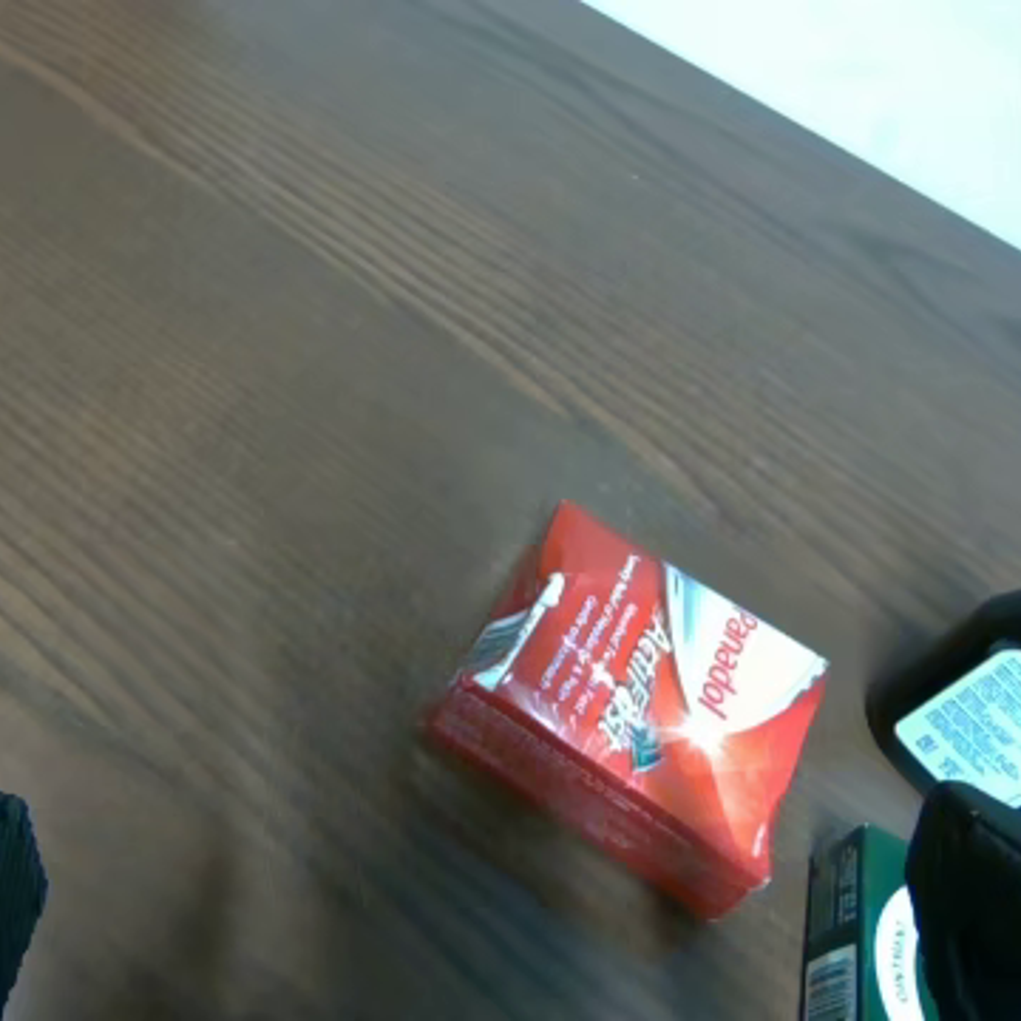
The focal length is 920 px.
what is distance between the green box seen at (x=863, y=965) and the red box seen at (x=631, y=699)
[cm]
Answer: 7.7 cm.
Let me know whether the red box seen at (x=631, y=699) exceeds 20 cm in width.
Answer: No.
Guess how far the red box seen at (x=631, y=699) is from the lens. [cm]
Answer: 21.9 cm.
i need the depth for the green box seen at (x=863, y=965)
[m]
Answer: 0.204 m.
